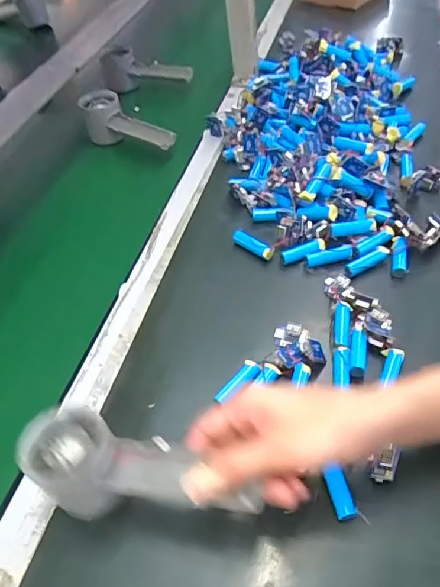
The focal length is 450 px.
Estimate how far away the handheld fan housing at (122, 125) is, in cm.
64.6
